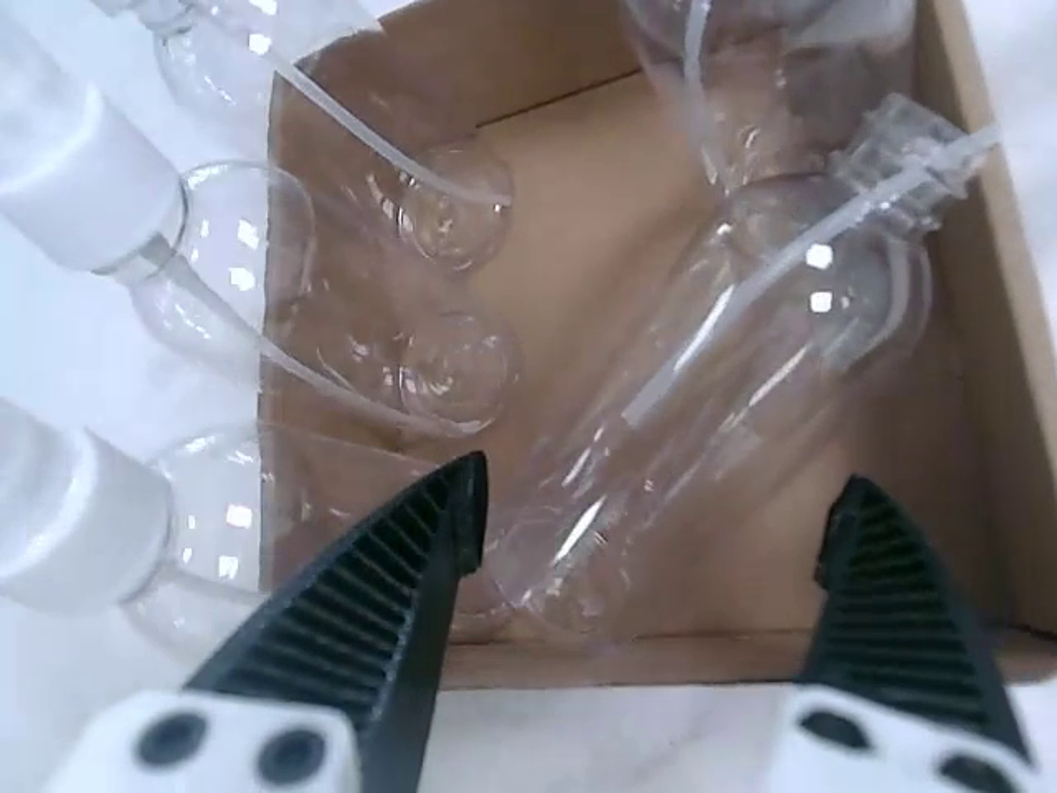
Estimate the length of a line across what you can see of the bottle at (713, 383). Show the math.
Real size ≈ 14.4 cm
Endpoints: (503, 595), (961, 133)
Size in the image = sqrt((961 - 503)^2 + (595 - 133)^2) = 651 px
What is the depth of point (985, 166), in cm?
12.3
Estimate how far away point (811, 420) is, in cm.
17.4
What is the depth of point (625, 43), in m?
0.200
